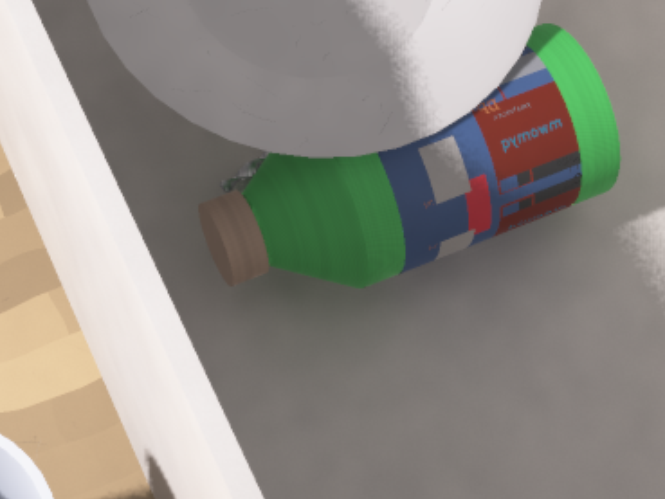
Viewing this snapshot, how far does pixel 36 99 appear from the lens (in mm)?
453

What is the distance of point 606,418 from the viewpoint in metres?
0.572

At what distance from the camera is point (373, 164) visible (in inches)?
21.36

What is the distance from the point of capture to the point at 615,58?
64.3 cm

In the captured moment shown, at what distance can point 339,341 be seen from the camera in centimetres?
58.1

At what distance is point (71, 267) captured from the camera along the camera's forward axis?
0.534m

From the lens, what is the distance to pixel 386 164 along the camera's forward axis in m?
0.543
